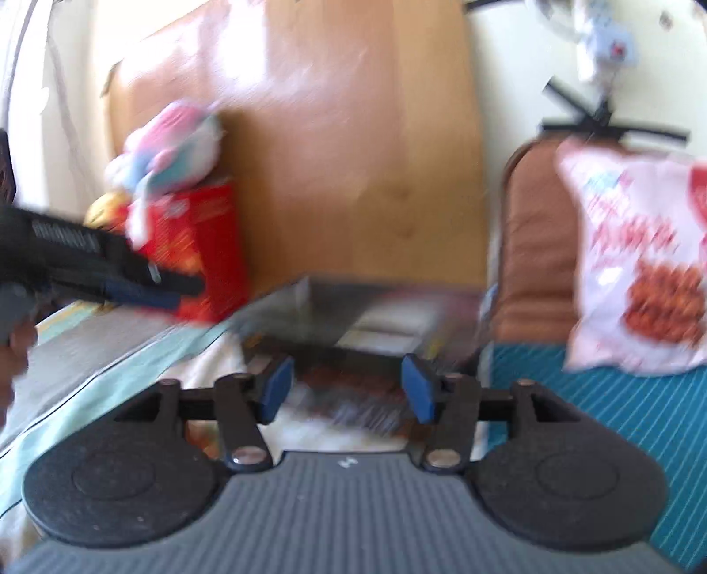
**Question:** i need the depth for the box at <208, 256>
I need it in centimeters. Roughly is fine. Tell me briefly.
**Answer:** Close to 44 cm.

